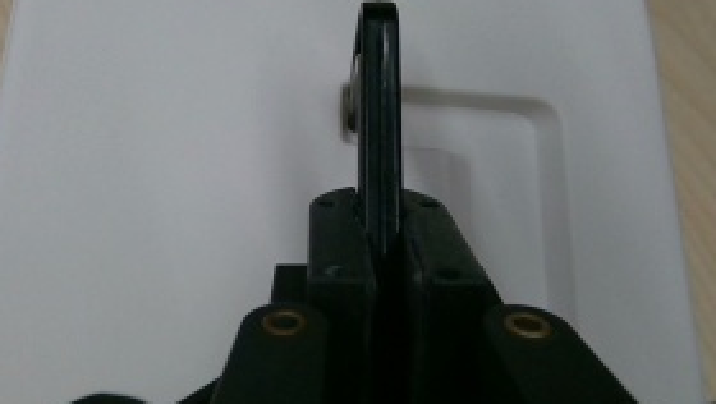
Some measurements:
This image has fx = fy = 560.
Depth-wise, which is further back, the lid near (159, 180) or the thin upright handle near (377, 103)? Answer: The lid.
At what distance from the camera does the spot at (172, 228) appear? Answer: Approx. 113 mm.
How far is the spot at (175, 226) from the thin upright handle near (377, 103)? Answer: Approx. 50 mm.
Give the depth of the spot at (517, 354) relative to the camera. Answer: Approx. 66 mm.
What's the depth of the spot at (210, 223) in this frame? Answer: Approx. 116 mm.
So how far is the lid near (159, 180) from the spot at (172, 228)? Answer: Approx. 11 mm.
